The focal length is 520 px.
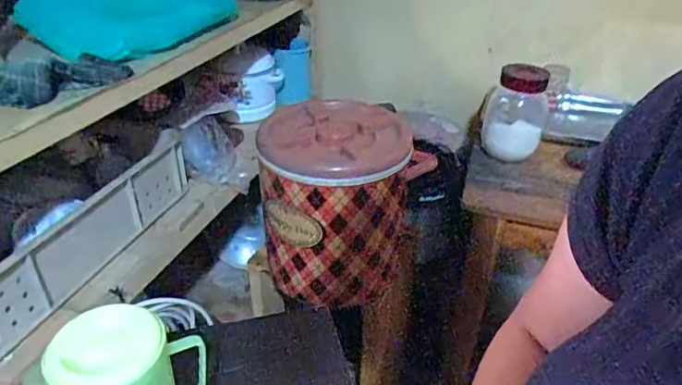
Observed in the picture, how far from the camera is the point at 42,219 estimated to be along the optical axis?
33.12 inches

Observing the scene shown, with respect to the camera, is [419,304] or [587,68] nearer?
[419,304]

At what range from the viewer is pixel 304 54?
1.503 metres

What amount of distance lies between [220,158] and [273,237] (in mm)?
395

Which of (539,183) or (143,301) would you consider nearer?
(143,301)

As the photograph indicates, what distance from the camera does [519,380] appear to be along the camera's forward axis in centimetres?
39.4

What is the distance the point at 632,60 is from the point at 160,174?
4.192 ft

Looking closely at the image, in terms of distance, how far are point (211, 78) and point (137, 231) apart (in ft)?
1.337

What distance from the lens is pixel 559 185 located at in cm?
107.1

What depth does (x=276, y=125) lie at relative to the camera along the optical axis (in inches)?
36.60

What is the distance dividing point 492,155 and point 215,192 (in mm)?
631

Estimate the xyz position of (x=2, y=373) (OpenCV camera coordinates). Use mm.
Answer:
(-495, 264, 753)

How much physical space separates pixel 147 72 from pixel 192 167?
32.9 centimetres

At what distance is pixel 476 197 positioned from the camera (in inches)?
41.80

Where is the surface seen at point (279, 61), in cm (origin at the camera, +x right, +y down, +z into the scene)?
(-17.0, -36.2, 142.6)

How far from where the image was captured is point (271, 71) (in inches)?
55.20

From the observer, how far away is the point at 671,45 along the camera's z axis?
4.689 feet

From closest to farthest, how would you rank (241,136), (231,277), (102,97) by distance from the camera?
(102,97) < (241,136) < (231,277)

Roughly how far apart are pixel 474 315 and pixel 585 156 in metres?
0.434

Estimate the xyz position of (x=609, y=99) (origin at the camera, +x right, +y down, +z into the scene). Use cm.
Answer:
(74.5, -25.8, 142.9)

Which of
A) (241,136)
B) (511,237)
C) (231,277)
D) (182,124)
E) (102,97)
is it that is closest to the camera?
(102,97)

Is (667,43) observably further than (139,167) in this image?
Yes

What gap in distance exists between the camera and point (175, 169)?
1.089 metres
